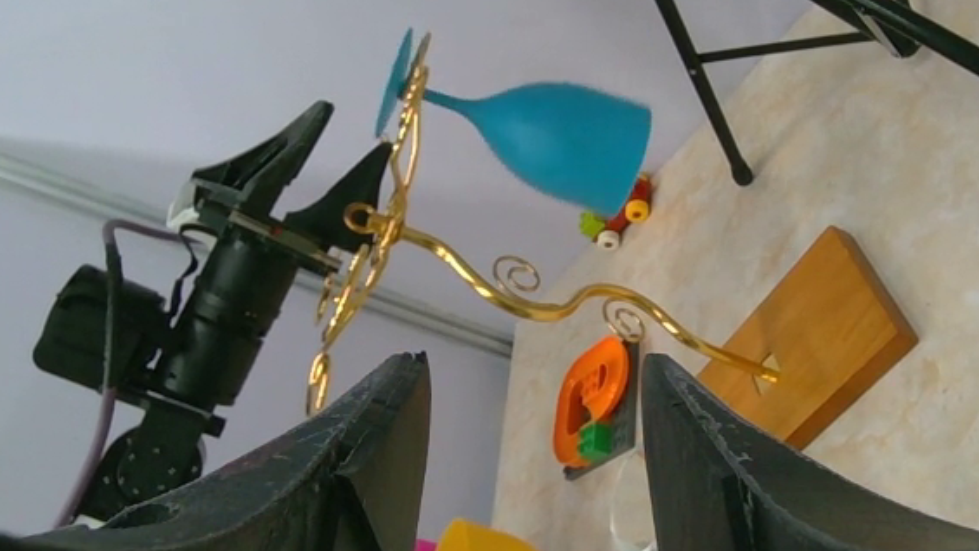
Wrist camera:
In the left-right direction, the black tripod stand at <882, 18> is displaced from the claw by 19.0 centimetres to the right.
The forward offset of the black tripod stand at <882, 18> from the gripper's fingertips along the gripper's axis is 29.2 centimetres.
